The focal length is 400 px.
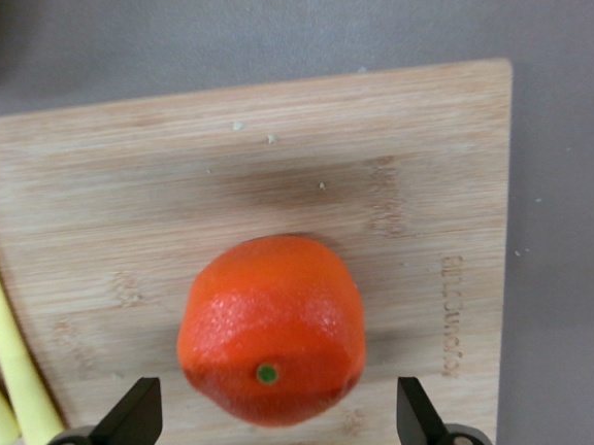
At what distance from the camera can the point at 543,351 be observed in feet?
0.703

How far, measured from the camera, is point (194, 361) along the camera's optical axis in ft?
0.448

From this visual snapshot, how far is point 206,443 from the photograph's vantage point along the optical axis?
0.693ft

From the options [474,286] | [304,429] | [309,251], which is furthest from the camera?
[304,429]

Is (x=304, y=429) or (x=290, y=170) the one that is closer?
(x=290, y=170)

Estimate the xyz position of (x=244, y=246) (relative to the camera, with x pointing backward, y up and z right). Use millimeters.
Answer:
(-170, -10, -22)

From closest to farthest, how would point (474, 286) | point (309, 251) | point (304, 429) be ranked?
point (309, 251) → point (474, 286) → point (304, 429)

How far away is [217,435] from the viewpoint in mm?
210

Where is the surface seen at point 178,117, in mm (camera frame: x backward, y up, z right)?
(-166, 43, -48)

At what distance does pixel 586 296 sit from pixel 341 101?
0.167 m

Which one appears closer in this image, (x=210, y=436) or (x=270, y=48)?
(x=270, y=48)

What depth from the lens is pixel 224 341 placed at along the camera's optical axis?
133 millimetres

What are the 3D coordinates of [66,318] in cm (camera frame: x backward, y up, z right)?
(-18.9, -4.6, -10.9)

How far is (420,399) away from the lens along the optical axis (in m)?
0.129

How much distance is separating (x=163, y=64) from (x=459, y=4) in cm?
12.7

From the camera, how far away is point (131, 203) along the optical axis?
17.4cm

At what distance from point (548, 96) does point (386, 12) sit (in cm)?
8.3

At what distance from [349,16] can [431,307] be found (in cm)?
13.6

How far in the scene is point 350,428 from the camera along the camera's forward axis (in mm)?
210

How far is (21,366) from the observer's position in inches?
7.54

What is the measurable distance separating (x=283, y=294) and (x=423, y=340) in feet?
0.317

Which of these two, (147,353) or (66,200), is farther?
(147,353)

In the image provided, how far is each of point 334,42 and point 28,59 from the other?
129 mm
